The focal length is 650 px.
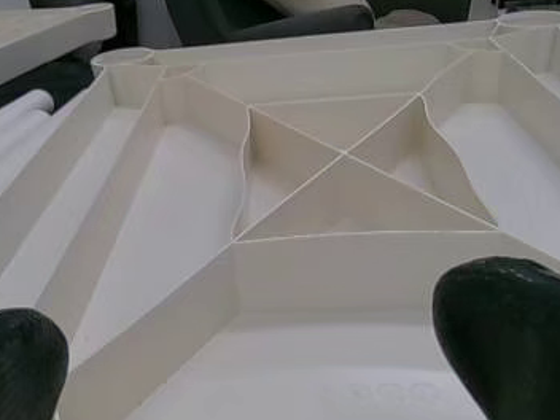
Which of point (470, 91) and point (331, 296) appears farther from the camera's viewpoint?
point (470, 91)

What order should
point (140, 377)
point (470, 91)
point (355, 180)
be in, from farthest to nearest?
point (470, 91) → point (355, 180) → point (140, 377)

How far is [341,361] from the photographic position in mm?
169

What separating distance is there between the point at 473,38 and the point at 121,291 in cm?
22.9

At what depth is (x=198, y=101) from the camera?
32.7cm

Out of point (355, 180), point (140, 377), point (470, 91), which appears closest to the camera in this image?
point (140, 377)

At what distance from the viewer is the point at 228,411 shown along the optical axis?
0.509 feet

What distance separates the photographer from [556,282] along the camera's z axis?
0.284 ft

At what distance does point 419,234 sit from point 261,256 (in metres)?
0.04

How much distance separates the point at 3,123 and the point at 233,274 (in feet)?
0.82

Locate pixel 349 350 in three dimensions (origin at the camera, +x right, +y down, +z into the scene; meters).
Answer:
(0.018, 0.037, 0.173)

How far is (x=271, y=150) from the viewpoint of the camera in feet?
0.86

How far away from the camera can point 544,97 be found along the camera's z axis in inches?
10.95

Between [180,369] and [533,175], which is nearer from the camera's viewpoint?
[180,369]

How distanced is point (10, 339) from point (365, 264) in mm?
116

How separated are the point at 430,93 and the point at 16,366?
239 millimetres

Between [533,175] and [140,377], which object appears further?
[533,175]

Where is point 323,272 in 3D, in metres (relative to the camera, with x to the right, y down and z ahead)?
(0.012, 0.018, 0.181)

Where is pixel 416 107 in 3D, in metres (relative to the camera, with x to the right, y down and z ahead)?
(0.051, -0.039, 0.256)

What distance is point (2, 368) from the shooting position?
74 millimetres

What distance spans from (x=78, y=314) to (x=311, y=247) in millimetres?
75

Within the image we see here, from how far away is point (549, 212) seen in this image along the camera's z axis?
0.23m

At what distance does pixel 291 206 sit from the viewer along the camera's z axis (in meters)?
0.20
